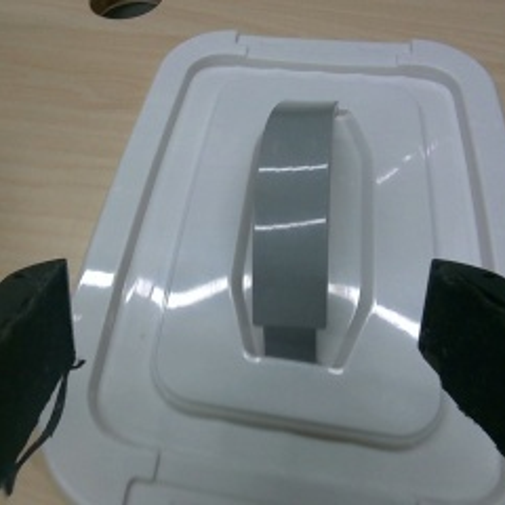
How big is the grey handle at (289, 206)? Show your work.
True size ≈ 9.0 cm
Edge pixels: (284, 357), (293, 107)
Size in pixels = √((293 − 284)² + (357 − 107)²) = 250 px
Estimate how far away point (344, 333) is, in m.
0.17
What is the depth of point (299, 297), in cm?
14.5
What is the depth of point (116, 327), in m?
0.18
